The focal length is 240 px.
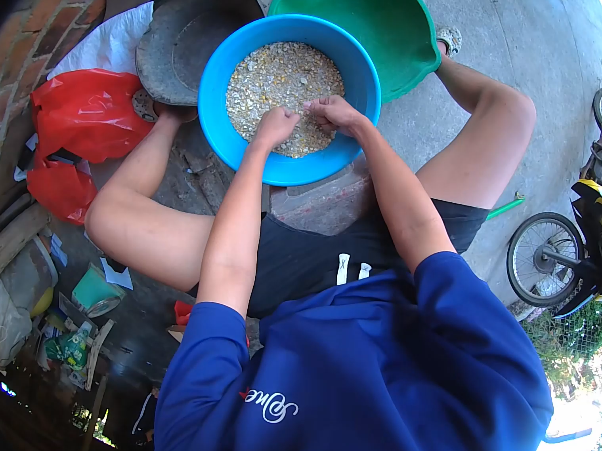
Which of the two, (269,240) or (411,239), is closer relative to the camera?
(411,239)

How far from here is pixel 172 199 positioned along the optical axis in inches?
36.46

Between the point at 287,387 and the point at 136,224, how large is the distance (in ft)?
1.06

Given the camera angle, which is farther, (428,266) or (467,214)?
(467,214)

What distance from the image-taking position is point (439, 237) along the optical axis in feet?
0.92

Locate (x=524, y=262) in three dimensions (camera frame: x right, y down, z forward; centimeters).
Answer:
(129.6, 20.9, 95.6)

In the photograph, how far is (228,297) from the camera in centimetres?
28.2

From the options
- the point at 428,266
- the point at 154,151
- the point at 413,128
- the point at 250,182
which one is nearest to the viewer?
the point at 428,266

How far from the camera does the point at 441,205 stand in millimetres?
350

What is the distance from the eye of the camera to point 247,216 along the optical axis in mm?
364

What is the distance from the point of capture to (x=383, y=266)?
1.214ft

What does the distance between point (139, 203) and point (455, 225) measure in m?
0.53

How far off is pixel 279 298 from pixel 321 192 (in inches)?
8.96

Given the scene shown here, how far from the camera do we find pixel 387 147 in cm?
39.3

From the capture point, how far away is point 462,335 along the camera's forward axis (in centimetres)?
17.6

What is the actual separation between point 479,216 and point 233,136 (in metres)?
0.56

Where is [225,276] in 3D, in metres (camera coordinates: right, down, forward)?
(-0.098, 0.065, 0.300)

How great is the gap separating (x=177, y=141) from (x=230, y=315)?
74.0cm

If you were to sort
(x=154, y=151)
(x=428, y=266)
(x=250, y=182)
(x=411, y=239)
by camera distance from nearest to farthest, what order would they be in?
(x=428, y=266)
(x=411, y=239)
(x=250, y=182)
(x=154, y=151)

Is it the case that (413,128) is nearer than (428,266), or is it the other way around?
(428,266)

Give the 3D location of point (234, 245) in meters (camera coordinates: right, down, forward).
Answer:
(-0.092, 0.028, 0.327)

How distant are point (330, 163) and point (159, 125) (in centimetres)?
46.1

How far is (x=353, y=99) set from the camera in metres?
0.53
